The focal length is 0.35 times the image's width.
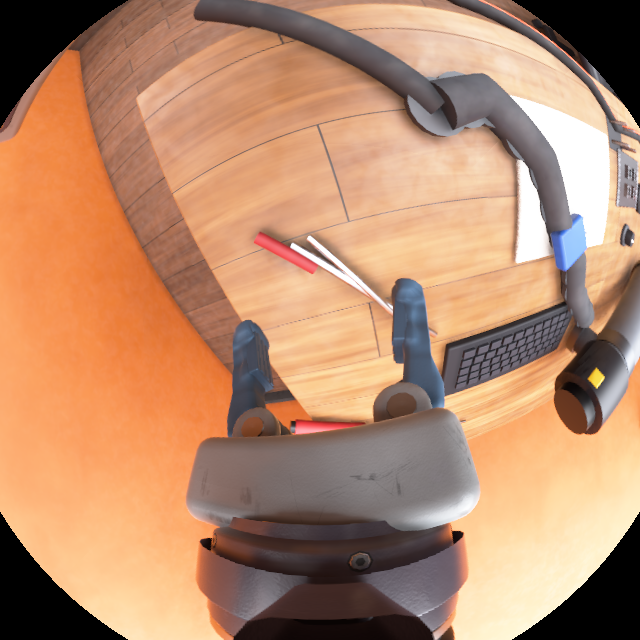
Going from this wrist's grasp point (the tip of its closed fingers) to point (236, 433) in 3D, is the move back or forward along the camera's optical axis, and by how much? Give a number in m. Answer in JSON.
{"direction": "back", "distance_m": 0.054}

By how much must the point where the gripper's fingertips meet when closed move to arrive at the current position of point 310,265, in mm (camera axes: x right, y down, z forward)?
(-14, -61, 136)

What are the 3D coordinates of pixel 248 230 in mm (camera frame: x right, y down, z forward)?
(-86, -108, 248)

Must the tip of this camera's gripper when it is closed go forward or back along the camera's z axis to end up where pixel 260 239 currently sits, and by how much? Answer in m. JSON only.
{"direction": "forward", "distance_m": 0.114}

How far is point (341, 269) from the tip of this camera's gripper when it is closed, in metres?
0.156

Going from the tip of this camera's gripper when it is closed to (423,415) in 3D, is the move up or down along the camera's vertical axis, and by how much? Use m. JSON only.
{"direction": "down", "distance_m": 0.024}

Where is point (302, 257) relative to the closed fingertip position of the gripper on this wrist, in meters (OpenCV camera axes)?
(-0.023, -0.070, 0.132)

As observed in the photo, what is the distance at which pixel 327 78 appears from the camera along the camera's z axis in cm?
13.6

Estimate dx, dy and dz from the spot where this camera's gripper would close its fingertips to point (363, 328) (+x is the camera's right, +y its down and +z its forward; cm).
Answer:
(6.5, 1.6, 22.1)

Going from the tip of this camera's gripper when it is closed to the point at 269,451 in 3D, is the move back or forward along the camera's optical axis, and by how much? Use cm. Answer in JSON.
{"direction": "back", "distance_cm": 7.7}

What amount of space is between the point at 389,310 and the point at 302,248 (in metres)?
0.142

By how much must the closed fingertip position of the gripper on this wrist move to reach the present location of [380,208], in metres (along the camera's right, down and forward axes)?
(0.067, -0.126, 0.109)

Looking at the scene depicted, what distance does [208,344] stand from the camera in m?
1.367

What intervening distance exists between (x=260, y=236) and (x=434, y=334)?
0.301 metres

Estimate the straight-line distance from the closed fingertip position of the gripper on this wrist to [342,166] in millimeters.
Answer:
183

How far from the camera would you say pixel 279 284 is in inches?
11.62

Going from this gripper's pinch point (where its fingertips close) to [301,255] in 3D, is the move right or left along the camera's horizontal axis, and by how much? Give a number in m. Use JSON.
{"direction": "left", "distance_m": 0.025}

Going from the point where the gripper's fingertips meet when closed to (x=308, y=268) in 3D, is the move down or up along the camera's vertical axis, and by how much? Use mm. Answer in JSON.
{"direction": "up", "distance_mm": 58}

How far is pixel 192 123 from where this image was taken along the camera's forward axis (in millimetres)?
156

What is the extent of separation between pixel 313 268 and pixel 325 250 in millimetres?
26
